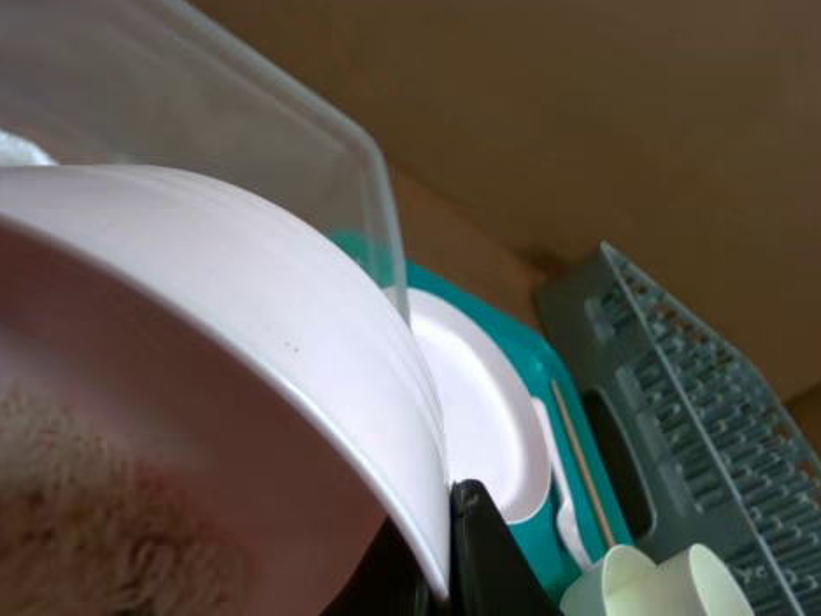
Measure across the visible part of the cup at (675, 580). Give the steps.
Physical size ≈ 10.3 cm
Opposite edges: (578, 580), (734, 580)
Size in pixels = 734 - 578 = 156 px
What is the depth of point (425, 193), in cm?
64.8
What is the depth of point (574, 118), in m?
0.634
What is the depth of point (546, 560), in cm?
38.7
